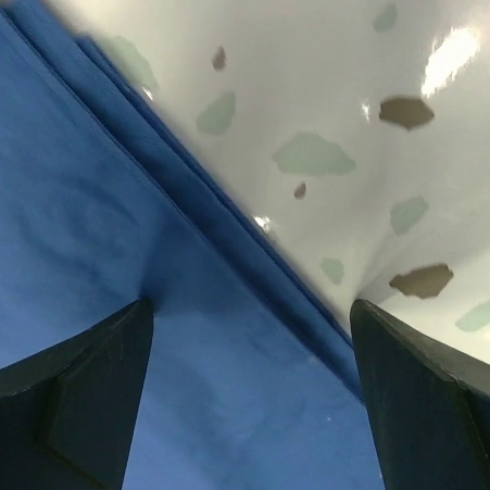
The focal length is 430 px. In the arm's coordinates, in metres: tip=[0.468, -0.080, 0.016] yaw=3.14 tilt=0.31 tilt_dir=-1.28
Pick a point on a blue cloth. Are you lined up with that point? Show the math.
Blue cloth: at (45, 213)
Spot straight below the gripper: (251, 309)
Offset right in the picture: about -0.064 m
Offset up in the picture: about 0.036 m
Picture right, in the arm's axes = (cos(yaw), sin(yaw)) = (cos(3.14), sin(3.14)) = (-1.000, 0.002)
Picture up, in the arm's axes = (-sin(yaw), cos(yaw)) = (-0.002, -1.000)
Move = offset right * picture right + offset up * picture up = -0.064 * (-1.000, 0.002) + 0.036 * (-0.002, -1.000) = (0.064, -0.036) m
Target = tip + move = (0.468, -0.080) + (0.064, -0.036) = (0.532, -0.116) m
Distance to move = sqrt(0.064^2 + (-0.036)^2) = 0.073 m
Lined up (within 0.02 m)? 0.073 >= 0.02, so no
